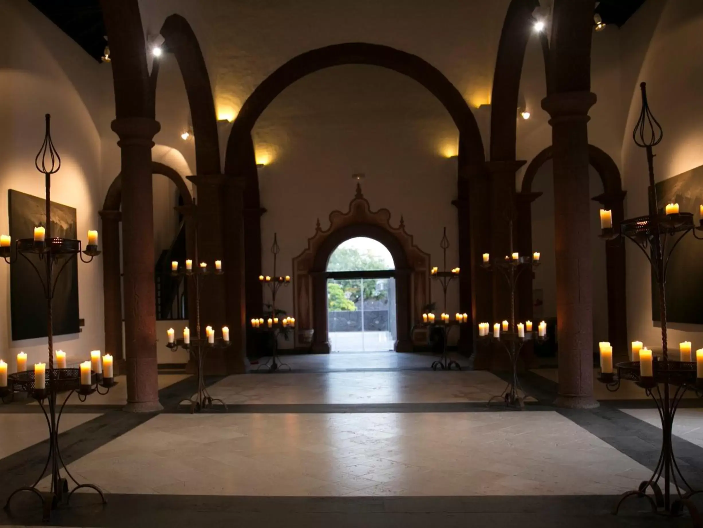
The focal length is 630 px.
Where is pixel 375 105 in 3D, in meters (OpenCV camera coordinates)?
(0.61, -4.11, 16.49)

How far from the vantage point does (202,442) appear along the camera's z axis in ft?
21.2

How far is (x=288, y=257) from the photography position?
55.2 feet

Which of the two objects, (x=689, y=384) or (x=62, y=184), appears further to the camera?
(x=62, y=184)

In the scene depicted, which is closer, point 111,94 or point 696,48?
point 696,48

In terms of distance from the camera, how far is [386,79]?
51.7 feet

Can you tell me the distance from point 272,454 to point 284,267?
11.1m

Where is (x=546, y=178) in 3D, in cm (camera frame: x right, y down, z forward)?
(489, -214, 1592)

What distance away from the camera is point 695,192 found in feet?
32.6

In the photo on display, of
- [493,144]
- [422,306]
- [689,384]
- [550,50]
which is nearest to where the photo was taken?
[689,384]

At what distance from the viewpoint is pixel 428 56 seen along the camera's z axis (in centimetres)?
1217

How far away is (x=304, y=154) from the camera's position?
55.2 ft

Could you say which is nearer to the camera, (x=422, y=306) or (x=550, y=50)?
(x=550, y=50)

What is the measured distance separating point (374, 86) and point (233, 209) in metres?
5.73

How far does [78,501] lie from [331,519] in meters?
1.95

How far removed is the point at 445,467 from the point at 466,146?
27.3 ft

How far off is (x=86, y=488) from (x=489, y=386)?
6.46 meters

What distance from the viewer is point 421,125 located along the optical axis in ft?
54.7

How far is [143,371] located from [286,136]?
9.80 meters

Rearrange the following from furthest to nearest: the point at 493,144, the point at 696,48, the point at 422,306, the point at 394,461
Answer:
the point at 422,306, the point at 493,144, the point at 696,48, the point at 394,461

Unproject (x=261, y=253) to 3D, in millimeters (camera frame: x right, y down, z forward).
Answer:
(-2378, -276, 16719)

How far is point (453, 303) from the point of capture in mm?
16518

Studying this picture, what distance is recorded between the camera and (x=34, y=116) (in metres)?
10.6
